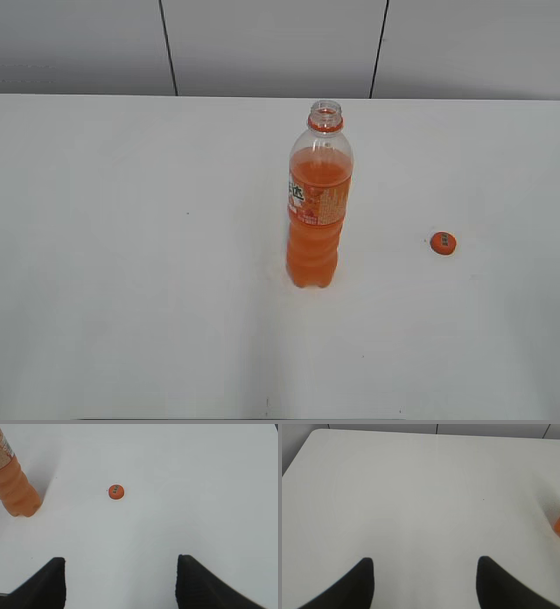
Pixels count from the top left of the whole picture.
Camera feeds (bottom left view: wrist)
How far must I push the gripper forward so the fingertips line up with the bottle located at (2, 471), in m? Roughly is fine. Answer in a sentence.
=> The approach-axis offset between the TCP and the bottle located at (2, 471) is 0.26 m.
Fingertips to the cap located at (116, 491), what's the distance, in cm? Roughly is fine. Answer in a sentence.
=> The distance separating the cap located at (116, 491) from the fingertips is 34 cm.
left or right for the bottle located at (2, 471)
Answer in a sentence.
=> To bring the tool in line with the bottle located at (2, 471), nudge it left.
